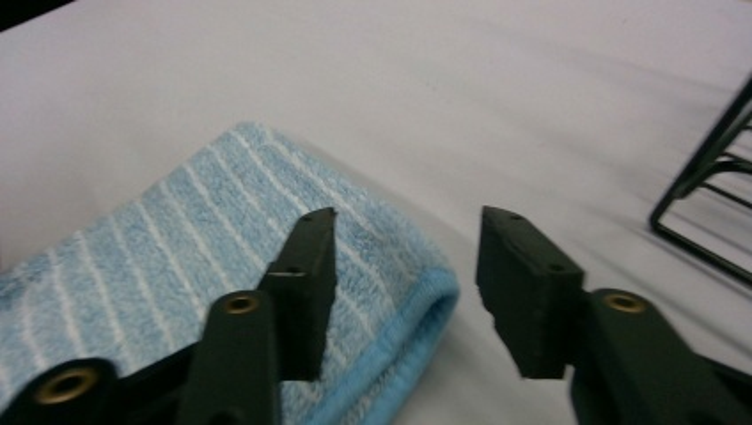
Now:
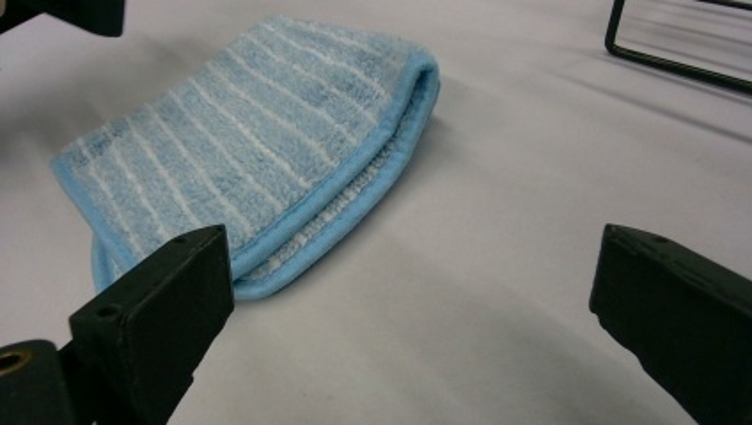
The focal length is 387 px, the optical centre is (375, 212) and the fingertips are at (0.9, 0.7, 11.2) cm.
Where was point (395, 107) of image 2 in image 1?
[399, 328]
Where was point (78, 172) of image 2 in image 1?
out of view
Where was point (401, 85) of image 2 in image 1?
[409, 303]
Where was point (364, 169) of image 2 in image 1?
[355, 401]
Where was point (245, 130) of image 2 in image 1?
[201, 311]
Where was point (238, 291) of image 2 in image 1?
out of view
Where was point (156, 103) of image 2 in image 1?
[91, 236]
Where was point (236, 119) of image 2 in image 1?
[191, 287]
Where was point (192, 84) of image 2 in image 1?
[139, 211]
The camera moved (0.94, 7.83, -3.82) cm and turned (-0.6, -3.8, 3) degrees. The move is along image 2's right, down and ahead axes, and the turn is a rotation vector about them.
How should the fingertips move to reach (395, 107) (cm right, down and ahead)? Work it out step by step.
Same point in image 1: (399, 328)
Lens distortion: small
With the camera's turn undone = (399, 328) rotated by (0.6, 3.8, -3) degrees = (431, 322)
Disparity in y = 322 - 107 = 215 px
Pixels from centre = 322 - 212 = 110 px
Depth = (focal length × move down - pixels from centre × move ahead) / disparity = (387 × 7.83 - 110 × (-3.82)) / 215 = (3030.21 - (-420.2)) / 215 = 3450.41 / 215 = 16.0 cm
Right of the camera = (x - centre x) × depth / focal length = (395 - 375) × 16.0 / 387 = 0.8 cm
Down from the camera = (y - centre y) × depth / focal length = (107 - 212) × 16.0 / 387 = -4.3 cm
Offset = (right, down, depth) - fingertips = (0.8, -4.3, 16.0) - (0.9, 0.7, 11.2) = (-0.1, -5.0, 4.8) cm
Between the fingers? no
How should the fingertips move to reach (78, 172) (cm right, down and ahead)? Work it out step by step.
Same point in image 1: out of view, so can't triangulate
Depth ≈ 19.7 cm
Right of the camera ≈ -15.3 cm
Down from the camera ≈ -2.0 cm
Offset = (right, down, depth) - fingertips = (-15.3, -2.0, 19.7) - (0.9, 0.7, 11.2) = (-16.2, -2.7, 8.5) cm
Between the fingers? no
